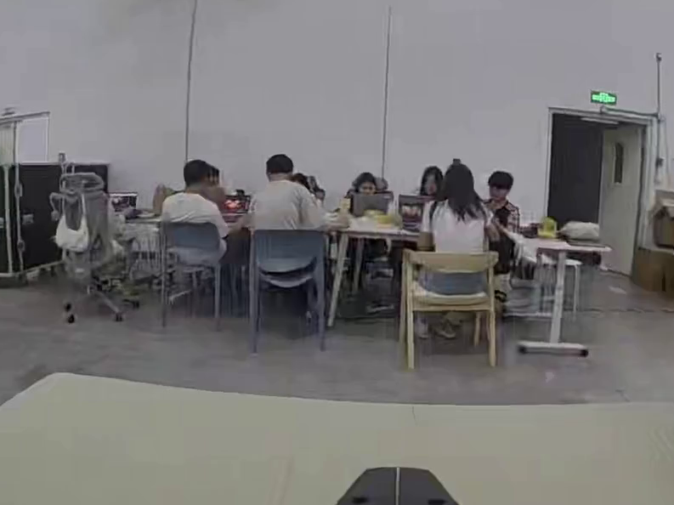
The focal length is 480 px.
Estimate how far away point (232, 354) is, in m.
2.937
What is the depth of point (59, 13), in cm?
536.1
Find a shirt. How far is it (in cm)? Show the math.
Position in the image: (285, 207)
Edges: (252, 204), (320, 204)
Span in pixels = 320 - 252 = 68 px
Actual span ≈ 44.6 cm
Depth = focal length * actual span / span in pixels = 480 * 44.6 / 68 = 314.8 cm
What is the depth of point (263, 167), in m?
5.848
